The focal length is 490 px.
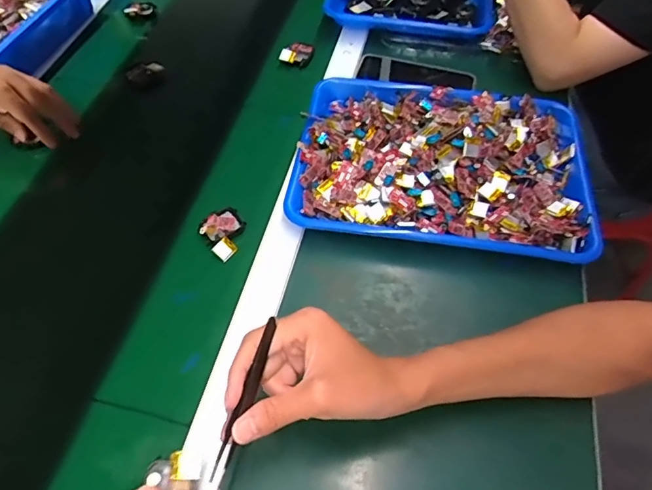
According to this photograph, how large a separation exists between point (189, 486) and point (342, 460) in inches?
4.76

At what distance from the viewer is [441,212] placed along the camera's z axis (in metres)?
0.525

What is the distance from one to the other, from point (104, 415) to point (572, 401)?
1.341ft

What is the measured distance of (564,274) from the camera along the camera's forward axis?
487mm

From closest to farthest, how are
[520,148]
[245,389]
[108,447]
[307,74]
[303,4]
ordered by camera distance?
[245,389]
[108,447]
[520,148]
[307,74]
[303,4]

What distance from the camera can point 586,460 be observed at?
15.61 inches

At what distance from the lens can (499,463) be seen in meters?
0.393

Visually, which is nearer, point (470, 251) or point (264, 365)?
point (264, 365)

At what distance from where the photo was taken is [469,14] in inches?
28.97

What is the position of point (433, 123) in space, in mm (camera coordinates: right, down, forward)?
(129, -147, 587)

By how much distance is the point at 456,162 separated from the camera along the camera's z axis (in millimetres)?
541

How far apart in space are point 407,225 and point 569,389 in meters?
0.210

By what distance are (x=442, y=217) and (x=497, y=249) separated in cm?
6.8

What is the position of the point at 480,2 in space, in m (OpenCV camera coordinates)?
(0.240, -0.374, 0.752)

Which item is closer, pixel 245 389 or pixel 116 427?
pixel 245 389

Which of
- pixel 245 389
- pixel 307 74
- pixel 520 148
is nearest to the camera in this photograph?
pixel 245 389

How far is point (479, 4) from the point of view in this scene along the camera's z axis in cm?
74.8

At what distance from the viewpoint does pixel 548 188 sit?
550mm

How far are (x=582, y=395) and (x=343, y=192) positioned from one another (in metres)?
0.294

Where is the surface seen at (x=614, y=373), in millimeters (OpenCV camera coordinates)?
(238, 106, 401)

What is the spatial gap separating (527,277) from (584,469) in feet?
0.585

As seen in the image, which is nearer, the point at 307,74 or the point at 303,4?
the point at 307,74

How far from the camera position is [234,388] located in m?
0.338
